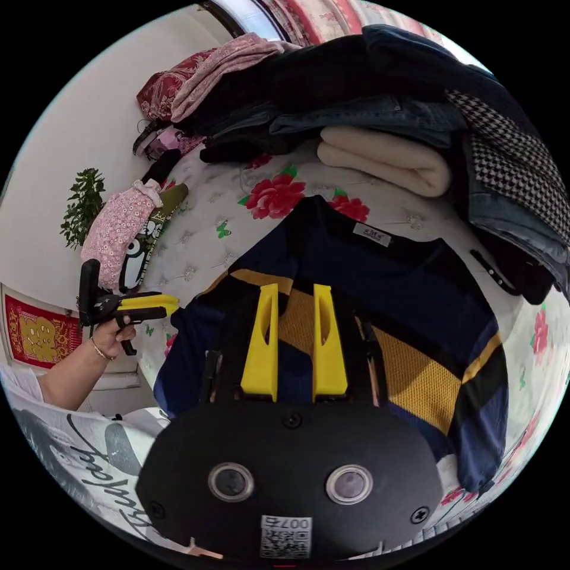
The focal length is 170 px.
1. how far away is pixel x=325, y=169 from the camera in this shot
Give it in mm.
306 mm
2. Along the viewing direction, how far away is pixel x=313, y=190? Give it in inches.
11.8 in
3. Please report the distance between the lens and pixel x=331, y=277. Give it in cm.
23.5 cm
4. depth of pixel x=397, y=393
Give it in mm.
164 mm
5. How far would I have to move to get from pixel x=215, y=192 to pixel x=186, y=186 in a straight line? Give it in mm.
149 mm
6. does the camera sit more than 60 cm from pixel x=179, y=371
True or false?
false
